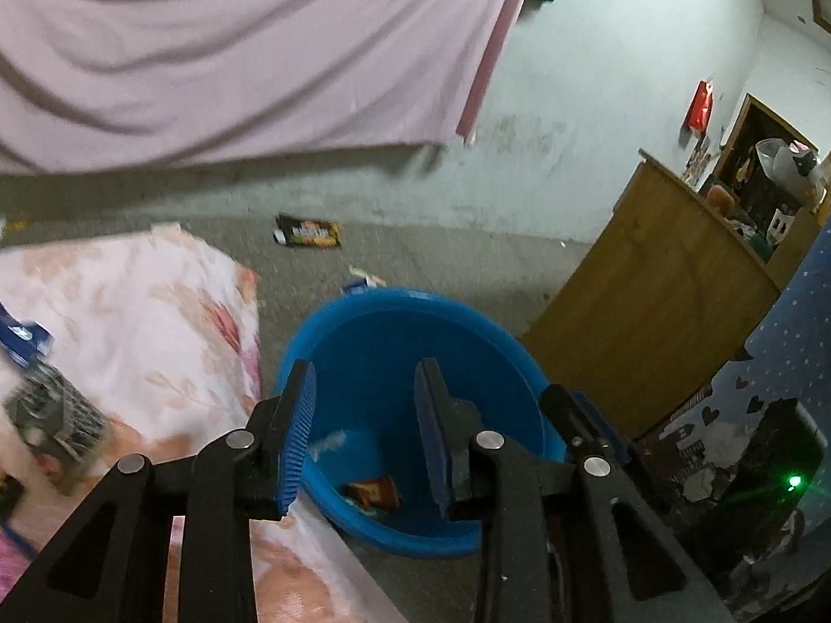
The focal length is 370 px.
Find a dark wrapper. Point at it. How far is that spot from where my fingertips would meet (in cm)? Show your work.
Where the fingertips would meet: pixel (360, 373), depth ~ 13.1 cm
Dark wrapper: pixel (308, 232), depth ~ 118.3 cm
Ahead = object depth - fingertip depth = 118.3 - 13.1 = 105.2 cm
Right of the fingertips ~ -17.3 cm
Down from the fingertips ~ -18.0 cm
Total distance = sqrt(ahead**2 + right**2 + down**2) = sqrt(105.2**2 + (-17.3)**2 + (-18.0)**2) = 108.1 cm
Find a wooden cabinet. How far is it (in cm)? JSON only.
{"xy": [657, 304], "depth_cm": 53.1}
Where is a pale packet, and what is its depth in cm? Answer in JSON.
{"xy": [329, 441], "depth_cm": 46.2}
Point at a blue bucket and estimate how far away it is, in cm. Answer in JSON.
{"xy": [388, 296], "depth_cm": 36.9}
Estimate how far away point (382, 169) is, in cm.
120.8
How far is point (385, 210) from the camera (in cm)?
133.4
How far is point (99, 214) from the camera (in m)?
0.93
